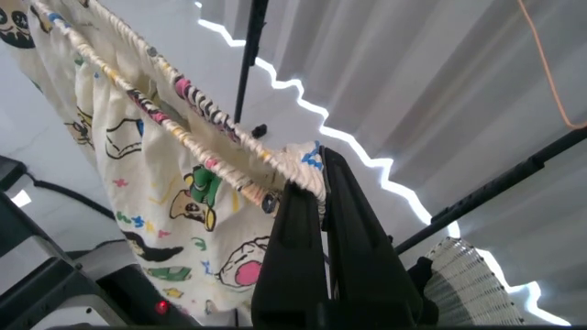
Estimate how far from the lens the surface at x=67, y=291 is. -> The depth is 44.7 cm.
distance from camera to the surface at x=68, y=182? -> Close to 101.1 cm.
Any idea how far the surface at x=391, y=102 is from the surface at x=68, y=182? -> It's about 121.8 cm.
Let me know the depth of the surface at x=424, y=111. -> Roughly 111.8 cm from the viewpoint.
How far from the camera would you say the surface at x=426, y=62 is? -> About 101.7 cm from the camera.
What's the z-distance of the surface at x=391, y=102 from the camera? -> The camera is 118.3 cm from the surface at x=391, y=102.
Camera-to-surface at x=215, y=40 range? -> I'd estimate 158.8 cm.
